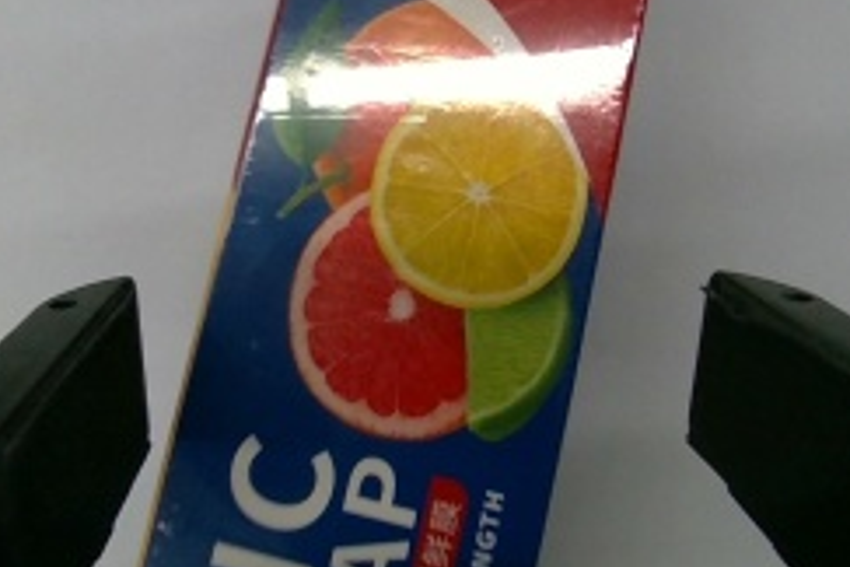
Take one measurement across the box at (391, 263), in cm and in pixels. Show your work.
True span ≈ 5.0 cm
Edge pixels: (227, 230), (587, 304)
Span in the image = √((587 − 227)² + (304 − 230)²) = 368 px
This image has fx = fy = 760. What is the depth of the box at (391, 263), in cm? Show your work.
Distance = focal length × true span ÷ span in the image = 760 × 5.0 ÷ 368 = 10.3 cm
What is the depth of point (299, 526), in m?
0.10
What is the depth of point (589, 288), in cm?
10.1
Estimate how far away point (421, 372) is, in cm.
10.2
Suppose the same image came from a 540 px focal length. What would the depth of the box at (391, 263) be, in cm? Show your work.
Distance = focal length × true span ÷ span in the image = 540 × 5.0 ÷ 368 = 7.3 cm
